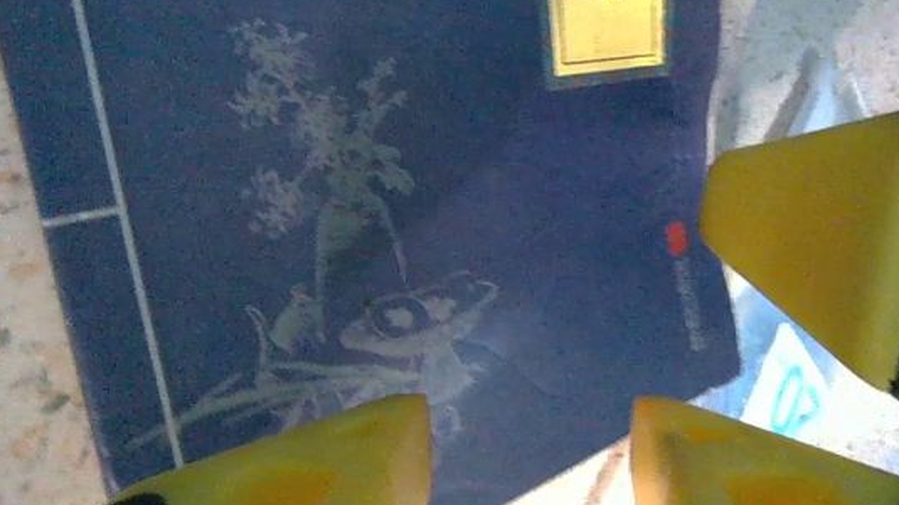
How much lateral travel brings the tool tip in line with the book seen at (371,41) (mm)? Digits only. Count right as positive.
-27
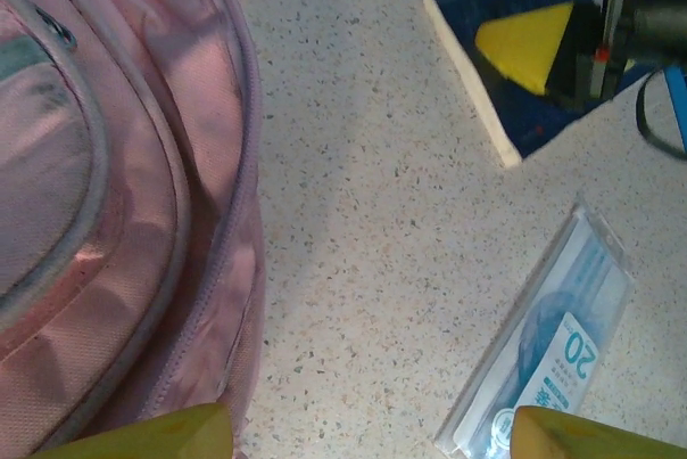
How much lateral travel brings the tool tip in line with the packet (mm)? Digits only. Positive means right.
120
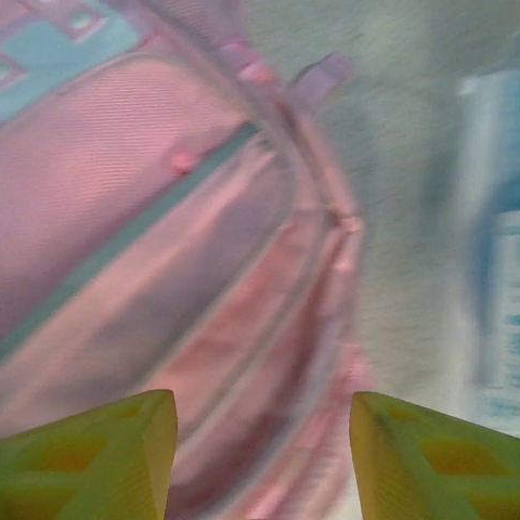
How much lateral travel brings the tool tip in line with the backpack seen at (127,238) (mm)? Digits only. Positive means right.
-67
